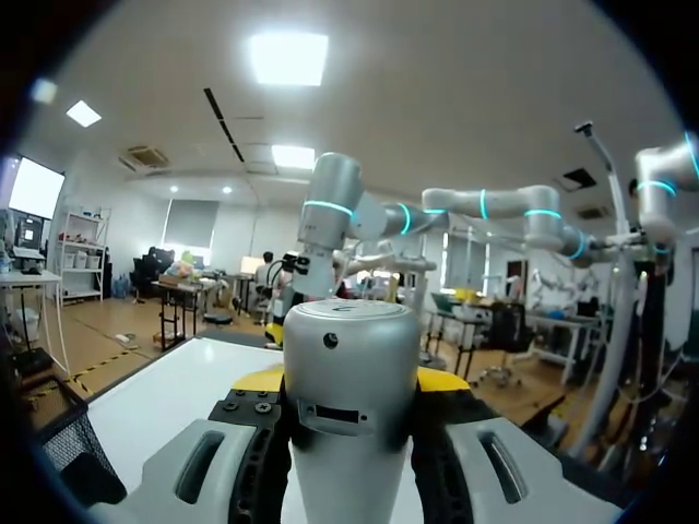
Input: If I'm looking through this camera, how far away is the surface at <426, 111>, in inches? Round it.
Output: 71
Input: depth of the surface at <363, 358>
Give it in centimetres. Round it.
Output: 7
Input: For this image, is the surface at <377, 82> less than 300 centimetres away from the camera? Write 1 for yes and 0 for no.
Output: 1
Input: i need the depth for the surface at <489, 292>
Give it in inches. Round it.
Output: 181
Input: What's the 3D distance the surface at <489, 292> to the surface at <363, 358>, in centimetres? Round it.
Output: 549
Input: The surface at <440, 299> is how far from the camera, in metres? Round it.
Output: 2.51
